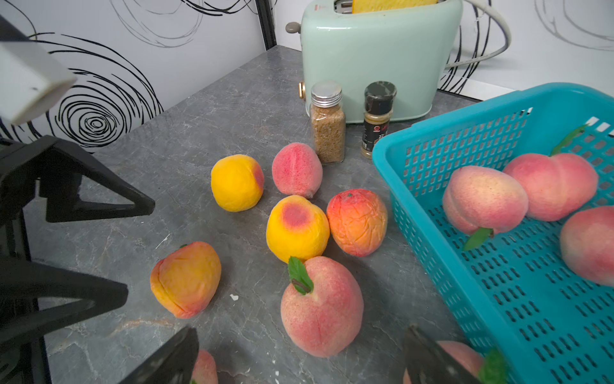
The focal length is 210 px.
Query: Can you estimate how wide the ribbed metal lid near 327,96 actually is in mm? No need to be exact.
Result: About 40 mm.
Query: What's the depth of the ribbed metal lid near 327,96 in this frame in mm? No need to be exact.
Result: About 280 mm.
